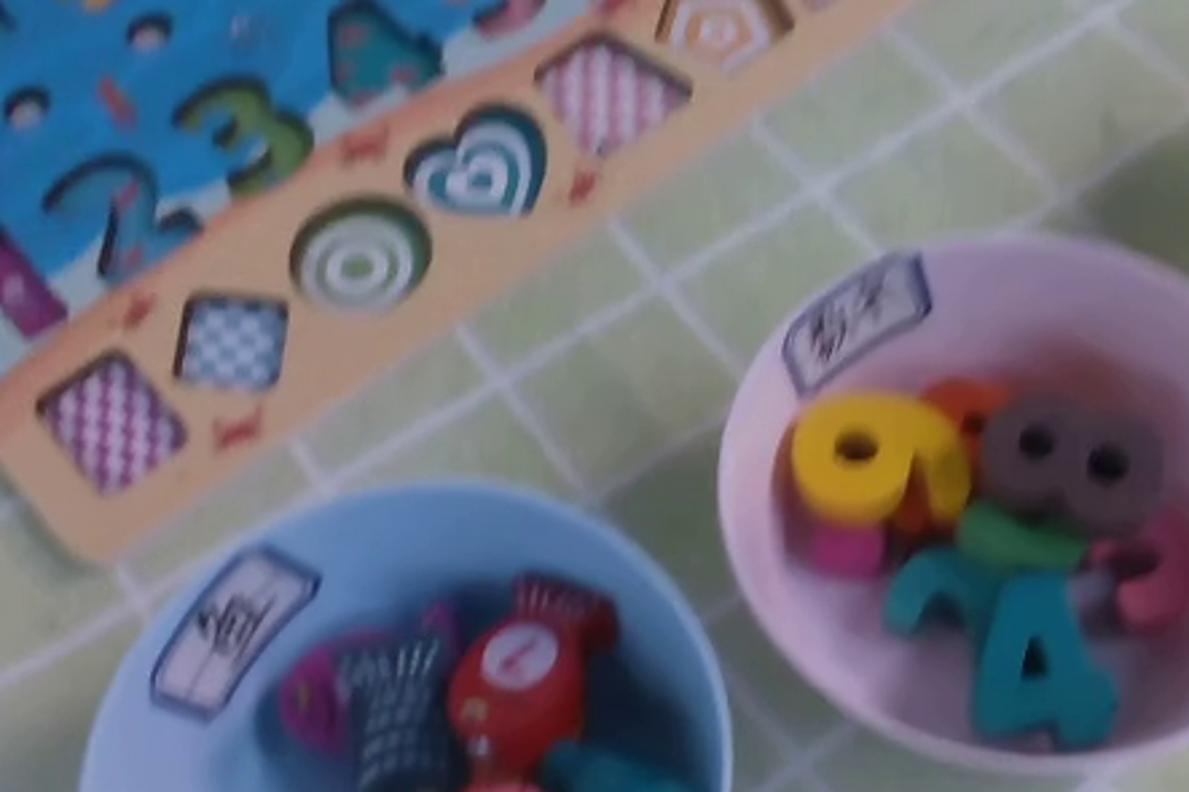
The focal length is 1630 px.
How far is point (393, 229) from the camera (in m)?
0.419
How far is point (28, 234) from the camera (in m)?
0.420
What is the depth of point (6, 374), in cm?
40.0
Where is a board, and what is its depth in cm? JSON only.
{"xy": [283, 106], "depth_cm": 43.8}
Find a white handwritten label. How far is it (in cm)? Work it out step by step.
Position in the image: (264, 586)
Endpoints: (169, 705), (287, 558)
Apparent size = sqrt((287 - 169)**2 + (705 - 558)**2) = 189 px
True size ~ 3.6 cm
Distance = focal length * true size / apparent size = 1630 * 3.6 / 189 = 31.0 cm
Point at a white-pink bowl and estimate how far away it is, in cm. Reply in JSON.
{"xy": [1093, 320], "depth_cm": 36.1}
